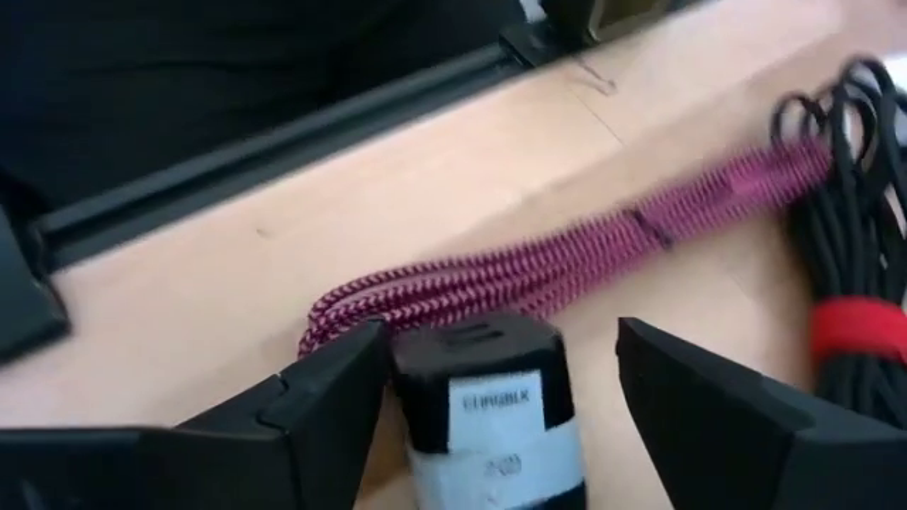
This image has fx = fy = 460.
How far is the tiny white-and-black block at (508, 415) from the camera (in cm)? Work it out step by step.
Physical span ≈ 3.2 cm
Edge pixels: (409, 433), (572, 405)
Span in pixels = √((572 - 409)² + (433 - 405)²) = 165 px
Depth = focal length · physical span / span in pixels = 460 · 3.2 / 165 = 8.9 cm
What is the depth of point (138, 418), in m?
0.10
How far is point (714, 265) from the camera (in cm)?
14.7
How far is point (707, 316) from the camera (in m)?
0.14
